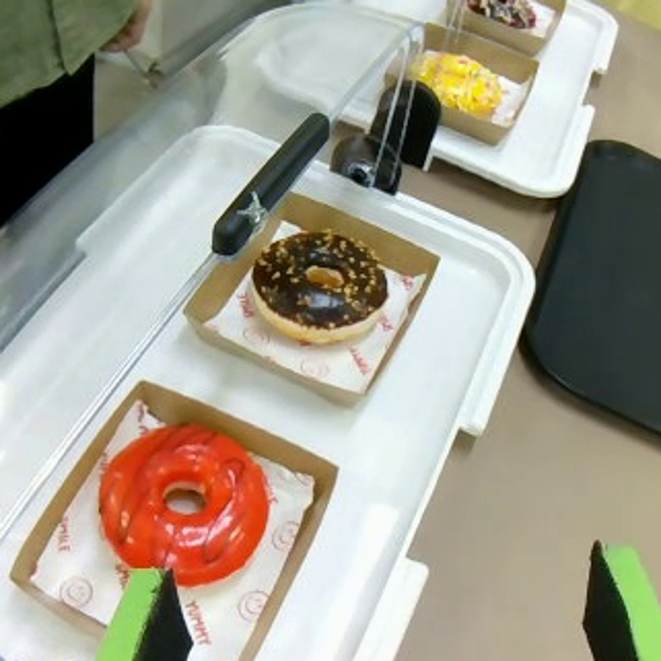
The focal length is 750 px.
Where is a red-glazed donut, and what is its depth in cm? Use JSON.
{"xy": [206, 544], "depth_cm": 38.5}
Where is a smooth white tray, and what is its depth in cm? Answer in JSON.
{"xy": [536, 163], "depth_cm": 67.0}
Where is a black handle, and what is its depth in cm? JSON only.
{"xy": [274, 180], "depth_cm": 30.3}
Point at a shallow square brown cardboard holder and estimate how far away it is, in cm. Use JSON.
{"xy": [174, 410], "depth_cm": 44.1}
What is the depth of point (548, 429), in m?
0.504
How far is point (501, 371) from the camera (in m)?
0.499
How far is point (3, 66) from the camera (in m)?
0.622
